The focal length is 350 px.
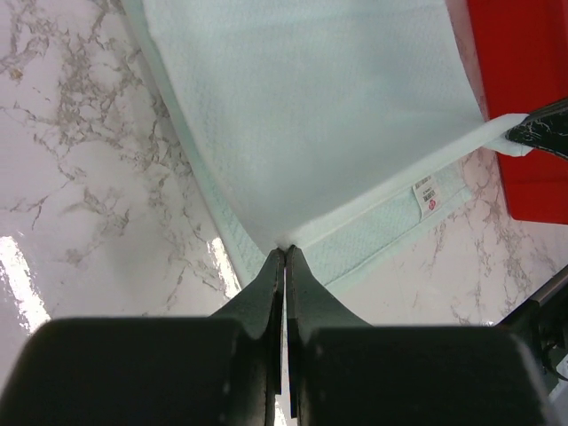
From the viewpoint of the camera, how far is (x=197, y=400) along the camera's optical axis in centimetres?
3.0

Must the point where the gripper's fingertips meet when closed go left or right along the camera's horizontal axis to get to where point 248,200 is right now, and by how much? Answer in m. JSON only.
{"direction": "left", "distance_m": 0.022}

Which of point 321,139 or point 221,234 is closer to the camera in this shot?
point 221,234

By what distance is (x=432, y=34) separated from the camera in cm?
27.9

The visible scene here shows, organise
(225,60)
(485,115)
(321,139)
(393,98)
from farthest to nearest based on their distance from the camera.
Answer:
1. (485,115)
2. (393,98)
3. (321,139)
4. (225,60)

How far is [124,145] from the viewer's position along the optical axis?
18.5 centimetres

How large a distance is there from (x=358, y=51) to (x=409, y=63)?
48mm

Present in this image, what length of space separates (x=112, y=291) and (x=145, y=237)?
0.107ft

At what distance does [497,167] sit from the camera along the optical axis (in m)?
0.357

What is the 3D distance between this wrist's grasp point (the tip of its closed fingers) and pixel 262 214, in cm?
6.0

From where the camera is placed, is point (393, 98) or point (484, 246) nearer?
point (393, 98)

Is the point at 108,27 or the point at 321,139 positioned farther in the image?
the point at 321,139

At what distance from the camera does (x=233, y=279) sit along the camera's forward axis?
8.52 inches

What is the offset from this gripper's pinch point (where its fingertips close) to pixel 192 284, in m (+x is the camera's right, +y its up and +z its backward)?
(-0.055, -0.022, -0.054)

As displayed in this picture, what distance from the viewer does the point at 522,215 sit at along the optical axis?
353mm

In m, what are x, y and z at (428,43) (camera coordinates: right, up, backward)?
(0.112, 0.137, -0.277)

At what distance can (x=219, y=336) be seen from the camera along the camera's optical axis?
33 millimetres

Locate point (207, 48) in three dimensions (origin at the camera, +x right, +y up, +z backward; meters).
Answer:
(-0.048, 0.096, -0.201)

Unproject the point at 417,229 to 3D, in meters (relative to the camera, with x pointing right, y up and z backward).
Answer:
(0.110, -0.013, -0.298)

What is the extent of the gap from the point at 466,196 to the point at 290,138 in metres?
0.202

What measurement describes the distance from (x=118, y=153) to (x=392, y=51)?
0.210 metres

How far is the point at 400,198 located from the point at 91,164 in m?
0.223

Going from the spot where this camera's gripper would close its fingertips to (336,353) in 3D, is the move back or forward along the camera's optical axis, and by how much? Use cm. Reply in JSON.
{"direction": "back", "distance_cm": 11.7}

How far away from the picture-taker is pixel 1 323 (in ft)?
0.524

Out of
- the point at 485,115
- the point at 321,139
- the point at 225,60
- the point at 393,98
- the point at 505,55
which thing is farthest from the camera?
the point at 485,115

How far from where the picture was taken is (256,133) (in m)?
0.214

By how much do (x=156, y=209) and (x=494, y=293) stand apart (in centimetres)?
34.1
